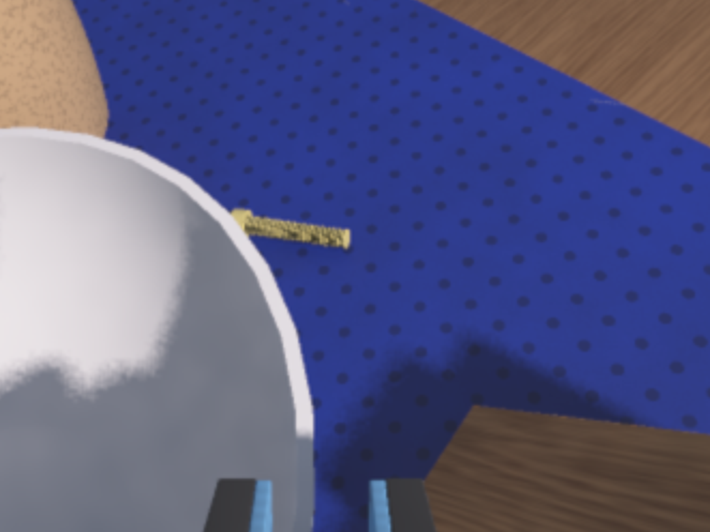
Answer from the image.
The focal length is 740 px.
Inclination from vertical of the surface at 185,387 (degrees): 49
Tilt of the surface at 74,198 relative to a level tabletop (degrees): 66
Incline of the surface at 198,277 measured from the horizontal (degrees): 63
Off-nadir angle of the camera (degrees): 35
